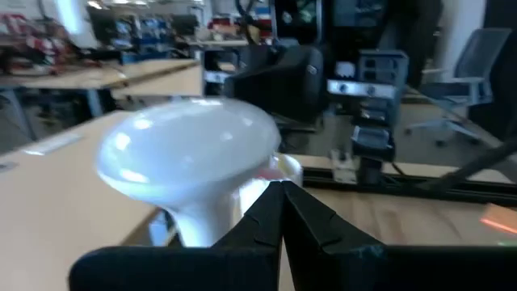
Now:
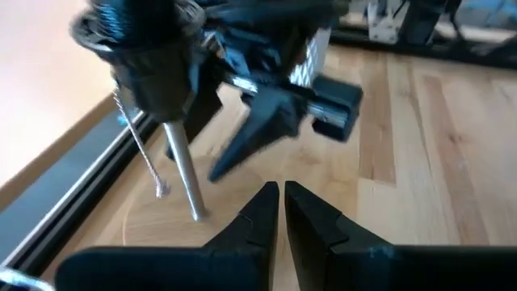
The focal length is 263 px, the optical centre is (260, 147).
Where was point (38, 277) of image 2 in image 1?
out of view
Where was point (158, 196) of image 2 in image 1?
out of view
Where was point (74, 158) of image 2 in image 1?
out of view
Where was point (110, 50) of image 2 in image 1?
moved
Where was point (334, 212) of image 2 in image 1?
on the gripper
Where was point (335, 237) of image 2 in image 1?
on the gripper
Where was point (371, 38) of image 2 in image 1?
[336, 180]
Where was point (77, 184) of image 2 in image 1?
out of view
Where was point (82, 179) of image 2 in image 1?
out of view
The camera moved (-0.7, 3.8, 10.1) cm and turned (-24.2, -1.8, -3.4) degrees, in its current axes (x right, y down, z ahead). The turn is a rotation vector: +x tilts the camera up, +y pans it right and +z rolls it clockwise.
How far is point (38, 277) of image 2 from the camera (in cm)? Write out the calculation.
Same point in image 1: out of view, so can't triangulate
Depth ≈ 23.2 cm
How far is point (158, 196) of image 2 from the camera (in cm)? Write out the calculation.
Same point in image 1: out of view, so can't triangulate
Depth ≈ 28.7 cm
